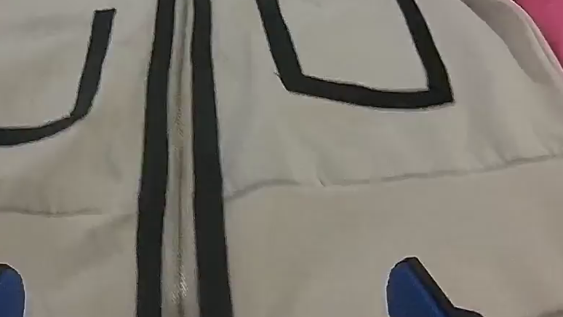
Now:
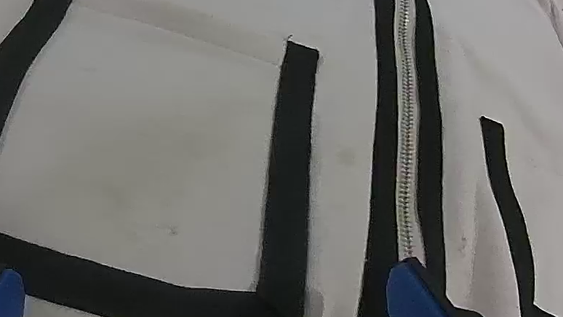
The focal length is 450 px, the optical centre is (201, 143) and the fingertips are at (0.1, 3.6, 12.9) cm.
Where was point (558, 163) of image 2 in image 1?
out of view
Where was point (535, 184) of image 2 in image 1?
[315, 14]
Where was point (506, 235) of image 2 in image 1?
[269, 49]
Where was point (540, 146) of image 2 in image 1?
out of view
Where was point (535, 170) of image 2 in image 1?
[320, 7]
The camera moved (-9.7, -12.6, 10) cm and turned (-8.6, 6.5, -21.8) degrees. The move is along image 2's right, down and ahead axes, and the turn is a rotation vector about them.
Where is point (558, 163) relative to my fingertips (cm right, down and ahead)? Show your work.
In image 1: out of view, so can't triangulate
Estimated depth ≈ 19.8 cm
Right of the camera ≈ 20.5 cm
Down from the camera ≈ 1.2 cm
From the fingertips = (right, down, depth) - fingertips = (20.5, 1.2, 19.8) - (0.1, 3.6, 12.9) = (20.4, -2.4, 6.9) cm
Between the fingers? no
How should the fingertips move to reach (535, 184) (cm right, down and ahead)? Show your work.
In image 1: (315, 14)
Lens distortion: too large to triangulate
Estimated depth ≈ 18.5 cm
Right of the camera ≈ 17.3 cm
Down from the camera ≈ 2.1 cm
From the fingertips = (right, down, depth) - fingertips = (17.3, 2.1, 18.5) - (0.1, 3.6, 12.9) = (17.2, -1.5, 5.6) cm
Between the fingers? no
